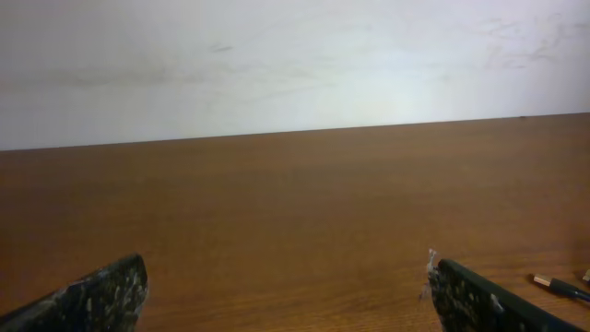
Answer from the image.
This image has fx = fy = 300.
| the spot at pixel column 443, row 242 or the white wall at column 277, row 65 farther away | the white wall at column 277, row 65 |
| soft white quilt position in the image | not in this picture |
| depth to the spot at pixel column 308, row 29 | 55.2 centimeters |
